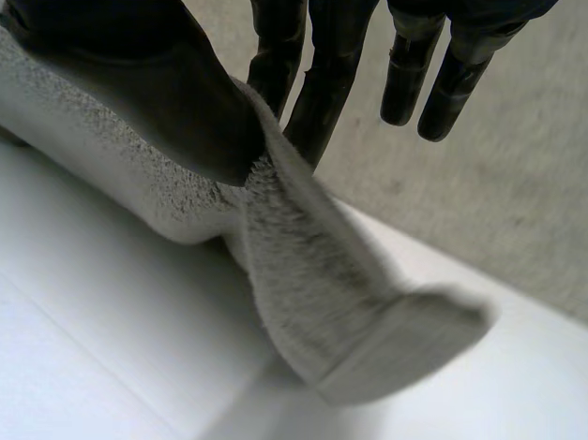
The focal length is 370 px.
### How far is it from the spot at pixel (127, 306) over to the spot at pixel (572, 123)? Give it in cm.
63.7 centimetres.

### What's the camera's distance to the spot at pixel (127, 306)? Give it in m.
0.372 metres.

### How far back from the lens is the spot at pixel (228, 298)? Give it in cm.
42.0 centimetres.

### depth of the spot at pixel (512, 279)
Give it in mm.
618 millimetres.

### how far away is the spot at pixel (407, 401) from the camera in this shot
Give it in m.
0.384 metres.

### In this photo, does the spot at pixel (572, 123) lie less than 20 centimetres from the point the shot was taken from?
Nope.

